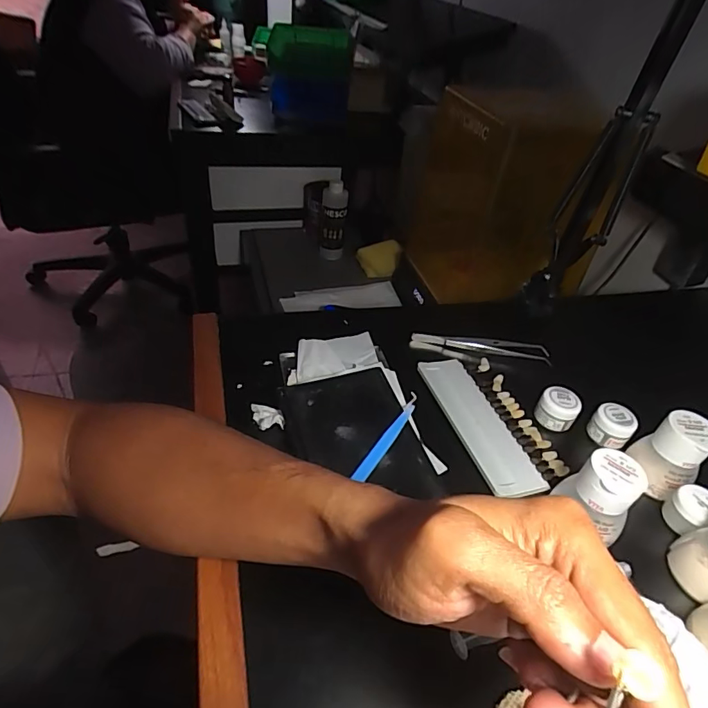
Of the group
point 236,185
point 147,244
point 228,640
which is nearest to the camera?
point 228,640

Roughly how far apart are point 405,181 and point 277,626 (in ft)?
3.330

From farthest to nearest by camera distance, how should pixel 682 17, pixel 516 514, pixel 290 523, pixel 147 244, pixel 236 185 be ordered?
pixel 147 244
pixel 236 185
pixel 682 17
pixel 290 523
pixel 516 514

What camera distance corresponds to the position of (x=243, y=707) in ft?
0.799

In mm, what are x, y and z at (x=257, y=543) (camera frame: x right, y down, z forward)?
(-50, 99, 246)

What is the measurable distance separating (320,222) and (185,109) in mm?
397

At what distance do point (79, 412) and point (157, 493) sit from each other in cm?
9.5

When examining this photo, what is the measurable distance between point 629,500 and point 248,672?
0.257 meters

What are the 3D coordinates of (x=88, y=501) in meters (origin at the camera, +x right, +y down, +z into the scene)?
(-0.168, 0.093, 0.298)

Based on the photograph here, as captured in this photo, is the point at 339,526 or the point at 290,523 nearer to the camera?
the point at 339,526

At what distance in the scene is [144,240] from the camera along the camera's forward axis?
1735 mm

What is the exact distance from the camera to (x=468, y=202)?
1.053 metres

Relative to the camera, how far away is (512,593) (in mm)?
146

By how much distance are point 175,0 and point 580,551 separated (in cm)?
163.0

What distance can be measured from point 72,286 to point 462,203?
5.133 feet

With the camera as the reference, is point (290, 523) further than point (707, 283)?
No

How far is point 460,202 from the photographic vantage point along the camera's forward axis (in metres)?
1.107

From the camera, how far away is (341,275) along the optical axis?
105.3cm

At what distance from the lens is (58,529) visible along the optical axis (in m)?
1.063

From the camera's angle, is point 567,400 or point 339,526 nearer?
point 339,526

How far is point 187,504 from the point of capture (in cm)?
26.0

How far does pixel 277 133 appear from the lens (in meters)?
1.015

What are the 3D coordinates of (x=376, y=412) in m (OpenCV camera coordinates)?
(0.018, 0.046, 0.375)
